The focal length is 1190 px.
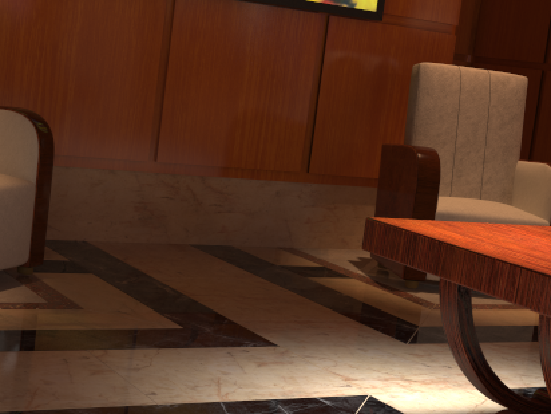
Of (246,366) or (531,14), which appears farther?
(531,14)

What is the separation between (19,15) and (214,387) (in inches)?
88.6

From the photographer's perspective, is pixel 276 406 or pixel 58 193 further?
pixel 58 193

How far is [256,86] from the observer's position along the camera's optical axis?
5.45m

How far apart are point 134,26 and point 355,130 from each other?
1.26m

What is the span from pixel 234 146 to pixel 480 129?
1.13 m

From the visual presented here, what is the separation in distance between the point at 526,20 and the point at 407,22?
2.79m

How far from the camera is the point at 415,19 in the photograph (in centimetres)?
586

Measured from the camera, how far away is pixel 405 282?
504 centimetres

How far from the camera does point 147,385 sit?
3.15 metres

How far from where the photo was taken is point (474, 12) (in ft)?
28.8

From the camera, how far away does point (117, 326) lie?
375 centimetres

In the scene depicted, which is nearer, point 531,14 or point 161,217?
point 161,217

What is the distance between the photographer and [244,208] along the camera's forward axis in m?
5.57

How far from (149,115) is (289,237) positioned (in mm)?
977

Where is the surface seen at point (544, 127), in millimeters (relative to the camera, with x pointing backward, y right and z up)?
(-8148, 1859, 544)

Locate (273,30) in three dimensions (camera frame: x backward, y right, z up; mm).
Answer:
(-5444, -8, 809)

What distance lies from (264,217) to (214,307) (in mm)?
1479

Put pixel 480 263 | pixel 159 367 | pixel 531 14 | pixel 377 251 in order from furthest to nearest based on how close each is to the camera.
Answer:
pixel 531 14
pixel 159 367
pixel 377 251
pixel 480 263

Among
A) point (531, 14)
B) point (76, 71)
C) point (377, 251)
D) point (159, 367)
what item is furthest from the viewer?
point (531, 14)

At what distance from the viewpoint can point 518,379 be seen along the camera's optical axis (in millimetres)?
3717

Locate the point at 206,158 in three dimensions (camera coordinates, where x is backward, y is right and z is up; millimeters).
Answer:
(-5385, -312, 218)

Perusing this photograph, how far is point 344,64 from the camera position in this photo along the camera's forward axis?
18.6 ft
